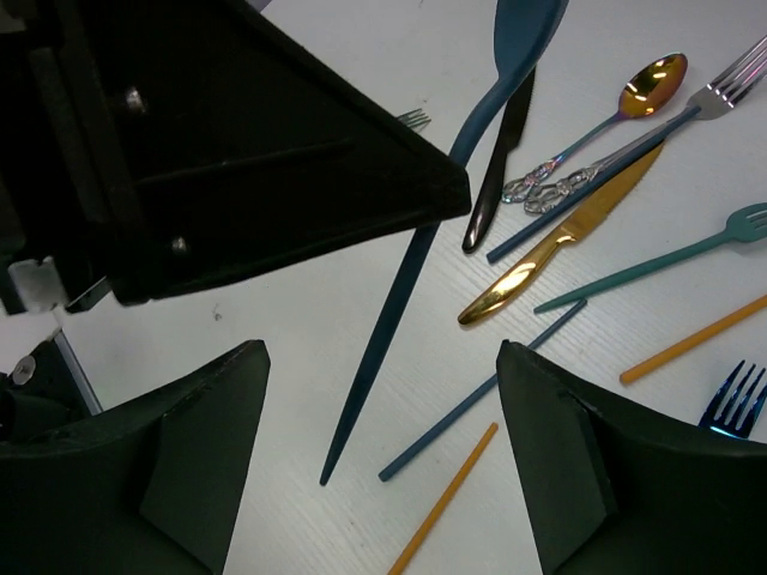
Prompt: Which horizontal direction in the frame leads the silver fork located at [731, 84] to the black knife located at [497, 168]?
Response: left

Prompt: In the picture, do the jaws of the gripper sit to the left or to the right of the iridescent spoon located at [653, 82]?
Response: left

